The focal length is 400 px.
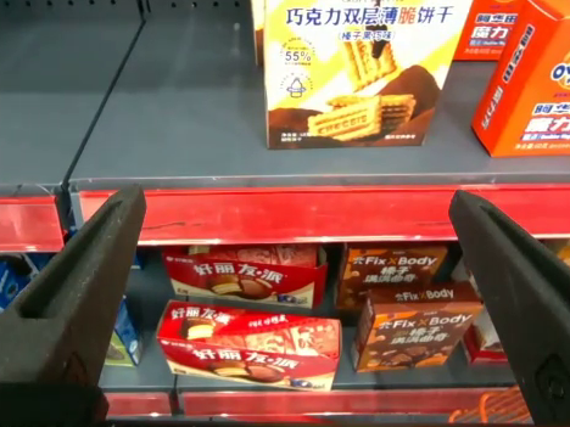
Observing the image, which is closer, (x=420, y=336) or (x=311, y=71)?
(x=311, y=71)

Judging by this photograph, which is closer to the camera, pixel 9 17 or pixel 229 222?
pixel 229 222

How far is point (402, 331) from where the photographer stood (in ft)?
1.75

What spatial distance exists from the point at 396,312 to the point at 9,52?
0.54 m

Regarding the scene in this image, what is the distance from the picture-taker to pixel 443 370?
0.59 meters

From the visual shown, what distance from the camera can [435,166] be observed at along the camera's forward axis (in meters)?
0.29

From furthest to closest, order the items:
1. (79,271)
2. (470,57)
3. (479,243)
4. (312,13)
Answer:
(470,57) > (312,13) > (479,243) > (79,271)

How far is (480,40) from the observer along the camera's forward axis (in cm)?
41.5

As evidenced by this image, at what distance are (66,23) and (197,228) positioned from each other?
35.3 centimetres

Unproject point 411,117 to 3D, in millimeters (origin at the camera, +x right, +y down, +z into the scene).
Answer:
(92, -71, 294)

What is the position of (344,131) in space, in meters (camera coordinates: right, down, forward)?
(0.044, -0.061, 0.298)

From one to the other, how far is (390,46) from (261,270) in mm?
364

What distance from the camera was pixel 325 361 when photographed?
0.51 metres

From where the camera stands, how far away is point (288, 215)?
298 mm

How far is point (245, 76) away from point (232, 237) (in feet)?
0.56

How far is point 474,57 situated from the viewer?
1.405 ft

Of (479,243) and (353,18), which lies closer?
(479,243)

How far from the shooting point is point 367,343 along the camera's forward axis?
54.3 cm

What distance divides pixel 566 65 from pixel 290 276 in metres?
0.39

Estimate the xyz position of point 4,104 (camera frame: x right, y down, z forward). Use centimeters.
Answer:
(-25.0, -9.8, 34.4)

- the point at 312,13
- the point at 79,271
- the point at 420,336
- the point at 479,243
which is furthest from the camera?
the point at 420,336

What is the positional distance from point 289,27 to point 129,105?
17.2cm

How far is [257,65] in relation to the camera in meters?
0.40
